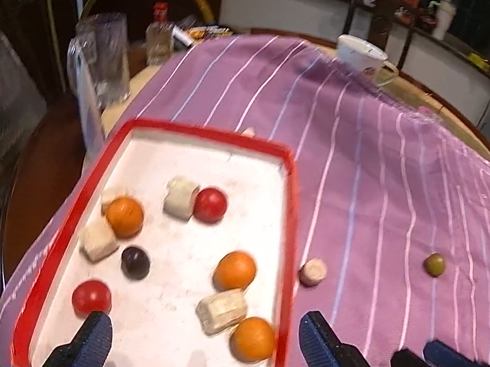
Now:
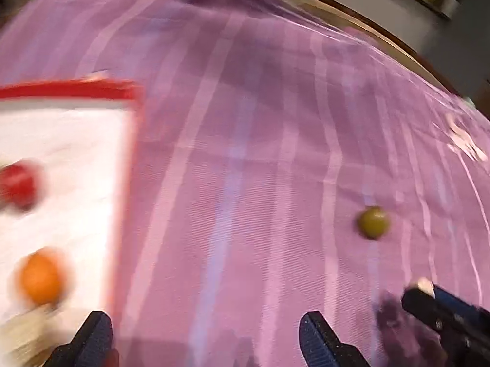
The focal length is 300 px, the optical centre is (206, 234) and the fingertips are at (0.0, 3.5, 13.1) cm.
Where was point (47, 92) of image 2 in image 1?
[218, 138]
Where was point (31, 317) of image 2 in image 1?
[232, 294]
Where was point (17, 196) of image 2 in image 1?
[209, 211]
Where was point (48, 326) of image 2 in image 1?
[245, 302]
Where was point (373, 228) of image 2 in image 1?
[434, 269]
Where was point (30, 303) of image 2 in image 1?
[223, 287]
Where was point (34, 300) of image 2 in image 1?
[228, 285]
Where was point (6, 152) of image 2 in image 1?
[187, 175]
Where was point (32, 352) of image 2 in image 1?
[230, 318]
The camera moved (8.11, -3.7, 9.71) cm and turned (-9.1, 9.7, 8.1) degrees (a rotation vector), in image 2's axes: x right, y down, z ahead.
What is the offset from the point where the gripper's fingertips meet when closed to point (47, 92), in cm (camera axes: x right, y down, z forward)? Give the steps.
Same point in image 1: (218, 138)
Lens distortion: too large to triangulate
Depth ≈ 22.0 cm
Right of the camera ≈ -14.3 cm
Down from the camera ≈ -12.8 cm
From the fingertips = (right, down, depth) - fingertips = (-14.3, -12.8, 22.0) - (0.0, 3.5, 13.1) = (-14.3, -16.3, 8.9) cm
If I closed now, would that point be between the fingertips? no
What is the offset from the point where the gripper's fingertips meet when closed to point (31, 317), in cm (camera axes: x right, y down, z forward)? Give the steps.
Same point in image 1: (232, 294)
Lens distortion: too large to triangulate
Depth ≈ 14.1 cm
Right of the camera ≈ -9.6 cm
Down from the camera ≈ 4.5 cm
From the fingertips = (right, down, depth) - fingertips = (-9.6, 4.5, 14.1) - (0.0, 3.5, 13.1) = (-9.6, 1.0, 1.0) cm
If I closed now, would that point be between the fingertips? no
